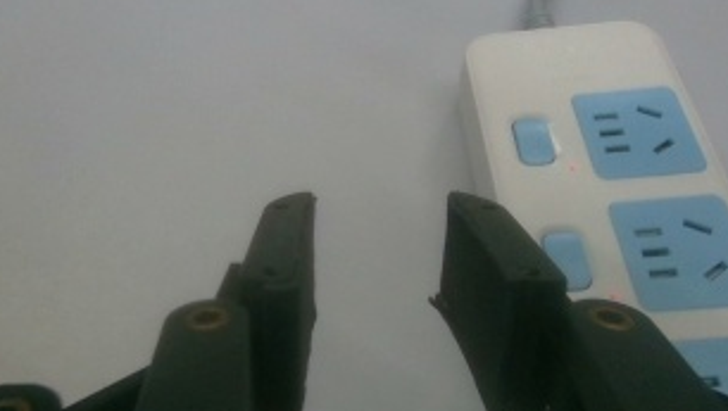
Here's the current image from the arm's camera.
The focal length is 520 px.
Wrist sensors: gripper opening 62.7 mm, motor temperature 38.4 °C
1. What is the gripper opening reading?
The gripper opening reads 62.7 mm.
2. distance camera the white power strip located at column 498, row 93
Approximately 18.2 cm
3. In this image, is pixel column 346, row 127 over 50 cm away from the camera? (Y/N)
N
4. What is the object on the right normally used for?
Powering several electrical devices
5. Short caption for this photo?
Gripper beside a power strip
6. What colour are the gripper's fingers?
Black
7. Measure the straight-line distance from pixel column 419, row 357 to pixel column 220, row 324.
Approximately 11.4 cm
